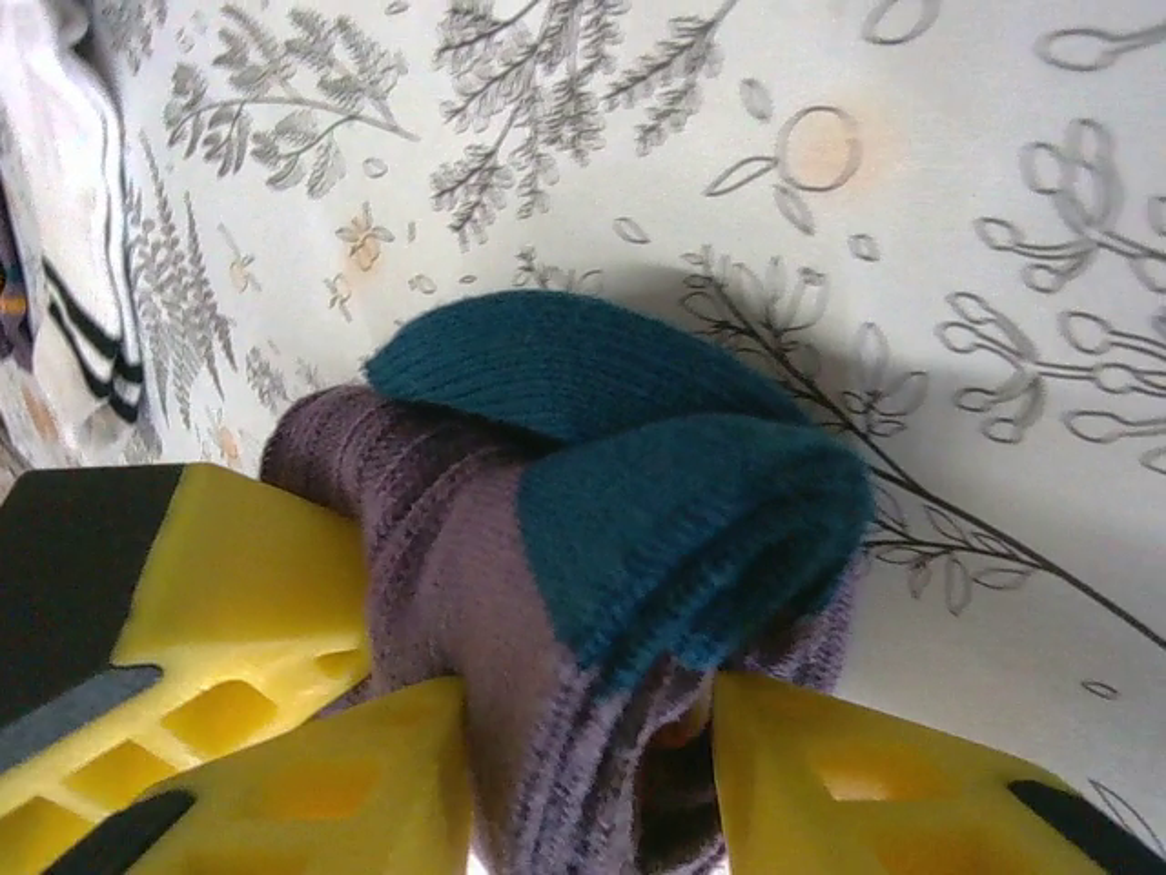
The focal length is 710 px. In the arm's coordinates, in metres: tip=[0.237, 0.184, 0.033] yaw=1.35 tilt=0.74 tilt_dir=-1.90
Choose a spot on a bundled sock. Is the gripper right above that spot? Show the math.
Bundled sock: at (605, 518)
Going straight down, the gripper lands at: (597, 708)
Offset right in the image: about 0.007 m
Offset up in the image: about 0.032 m
Image right, in the arm's axes = (cos(yaw), sin(yaw)) = (cos(1.35), sin(1.35)) = (0.219, 0.976)
Image up, in the arm's axes = (-sin(yaw), cos(yaw)) = (-0.976, 0.219)
Move = offset right * image right + offset up * image up = 0.007 * (0.219, 0.976) + 0.032 * (-0.976, 0.219) = (-0.030, 0.014) m
Goal = tip + move = (0.237, 0.184) + (-0.030, 0.014) = (0.207, 0.198) m
Distance to move = sqrt((-0.030)^2 + 0.014^2) = 0.033 m
Lined up (within 0.02 m)? 0.033 >= 0.02, so no
